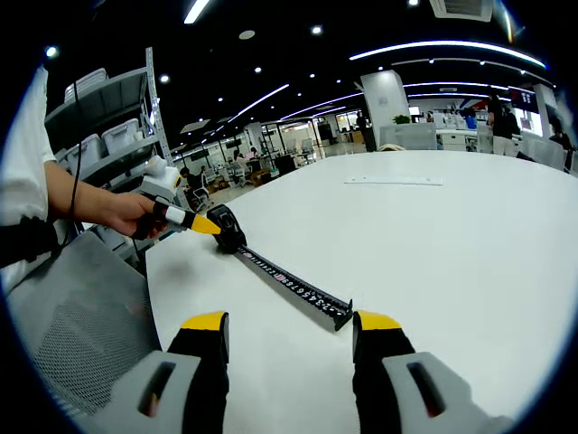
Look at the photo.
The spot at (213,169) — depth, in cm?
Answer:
Approximately 518.3 cm
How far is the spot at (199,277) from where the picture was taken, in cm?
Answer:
Approximately 29.9 cm
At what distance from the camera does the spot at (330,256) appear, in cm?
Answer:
Approximately 25.8 cm
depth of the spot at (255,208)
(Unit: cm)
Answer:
Approximately 57.2 cm
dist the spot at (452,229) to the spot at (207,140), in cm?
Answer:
Approximately 620.4 cm
